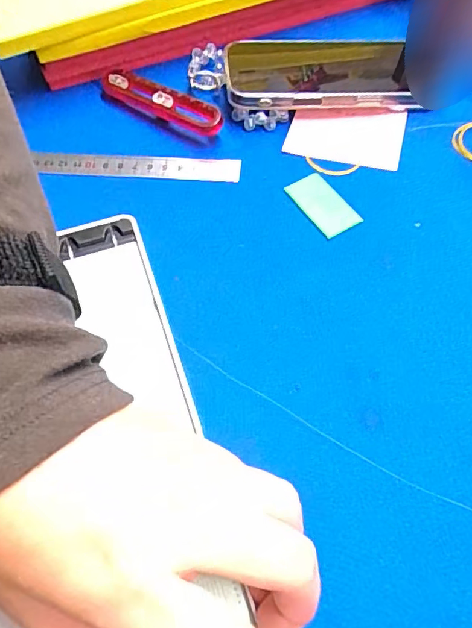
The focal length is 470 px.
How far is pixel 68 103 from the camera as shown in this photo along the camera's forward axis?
36.2 centimetres

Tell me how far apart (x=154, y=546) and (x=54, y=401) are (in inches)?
2.11

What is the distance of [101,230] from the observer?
280 mm

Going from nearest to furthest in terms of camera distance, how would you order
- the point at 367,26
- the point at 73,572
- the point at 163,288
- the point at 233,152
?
the point at 73,572, the point at 163,288, the point at 233,152, the point at 367,26

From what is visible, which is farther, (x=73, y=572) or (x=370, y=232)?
(x=370, y=232)

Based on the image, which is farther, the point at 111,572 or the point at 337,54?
the point at 337,54

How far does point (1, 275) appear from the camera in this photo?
0.535 feet

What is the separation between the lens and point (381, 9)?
415mm

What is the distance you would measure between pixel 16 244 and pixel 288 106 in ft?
0.742

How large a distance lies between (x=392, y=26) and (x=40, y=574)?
496 millimetres

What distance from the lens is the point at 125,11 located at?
0.326m

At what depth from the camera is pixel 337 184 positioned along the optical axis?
30.3 centimetres

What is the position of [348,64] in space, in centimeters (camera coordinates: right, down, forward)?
(10.2, -22.6, 42.4)

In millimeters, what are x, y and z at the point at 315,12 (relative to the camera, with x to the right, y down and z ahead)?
(66, -250, 388)

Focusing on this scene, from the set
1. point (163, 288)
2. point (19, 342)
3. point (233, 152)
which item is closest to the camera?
point (19, 342)

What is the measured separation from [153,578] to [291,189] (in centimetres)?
23.5

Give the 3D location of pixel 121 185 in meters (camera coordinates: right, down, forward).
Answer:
(-0.076, -0.086, 0.313)

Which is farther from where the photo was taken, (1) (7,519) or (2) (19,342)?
(2) (19,342)

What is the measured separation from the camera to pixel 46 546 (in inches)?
5.07

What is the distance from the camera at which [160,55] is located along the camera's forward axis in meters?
0.370

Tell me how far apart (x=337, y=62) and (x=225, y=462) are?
384 mm

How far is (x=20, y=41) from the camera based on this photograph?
1.039 feet

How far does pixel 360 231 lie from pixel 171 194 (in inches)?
4.81
